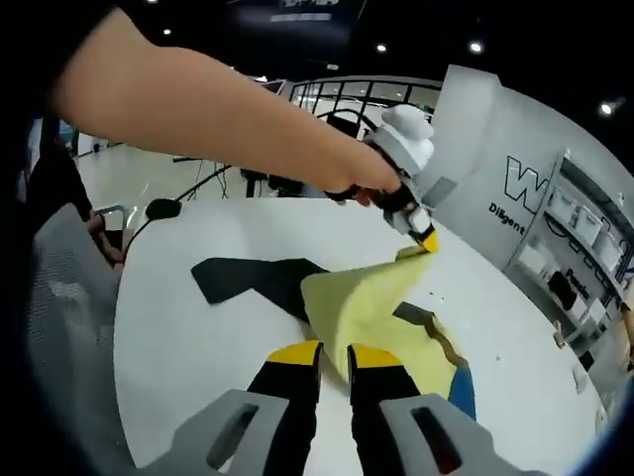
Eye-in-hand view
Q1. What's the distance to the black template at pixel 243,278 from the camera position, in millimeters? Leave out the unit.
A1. 317

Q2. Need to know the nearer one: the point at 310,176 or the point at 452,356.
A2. point at 310,176

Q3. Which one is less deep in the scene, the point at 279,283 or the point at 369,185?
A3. point at 369,185

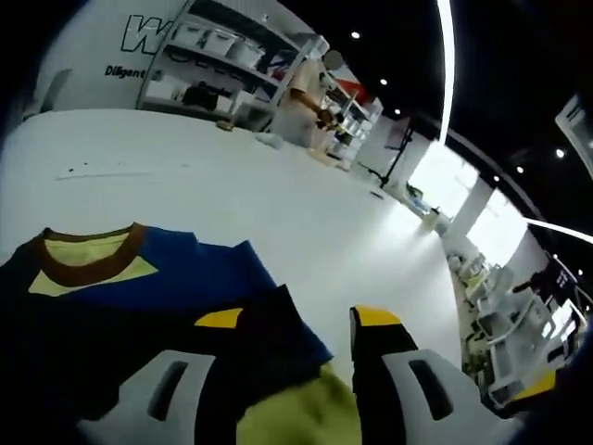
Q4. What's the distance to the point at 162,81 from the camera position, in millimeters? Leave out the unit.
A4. 1118

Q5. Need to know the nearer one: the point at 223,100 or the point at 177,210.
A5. point at 177,210

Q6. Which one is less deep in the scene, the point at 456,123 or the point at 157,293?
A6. point at 157,293

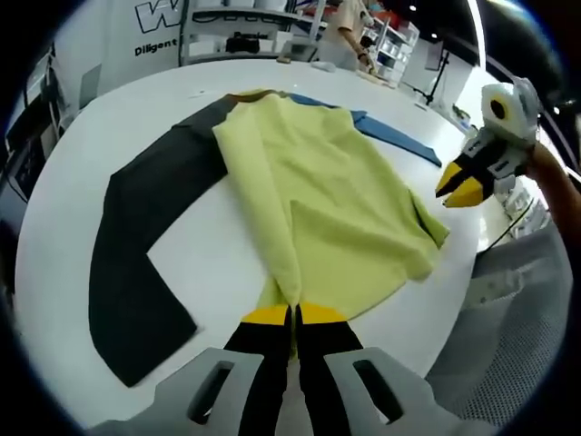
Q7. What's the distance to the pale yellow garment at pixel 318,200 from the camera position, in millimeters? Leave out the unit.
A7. 182

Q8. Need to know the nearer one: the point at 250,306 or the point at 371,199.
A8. point at 250,306

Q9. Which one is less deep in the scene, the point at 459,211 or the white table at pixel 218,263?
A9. white table at pixel 218,263

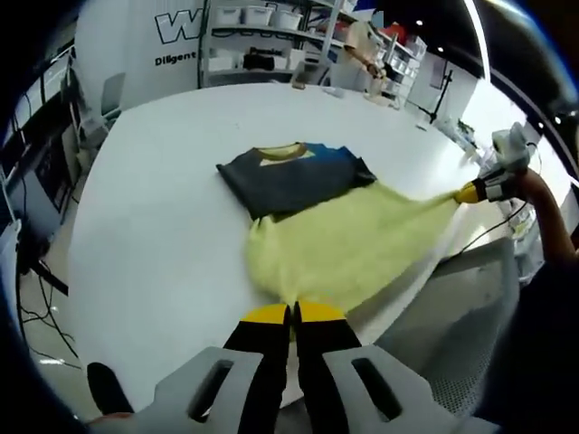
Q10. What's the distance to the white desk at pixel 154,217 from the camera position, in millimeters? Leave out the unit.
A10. 265

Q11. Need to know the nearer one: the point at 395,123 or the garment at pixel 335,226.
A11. garment at pixel 335,226

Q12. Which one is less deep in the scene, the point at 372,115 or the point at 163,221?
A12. point at 163,221

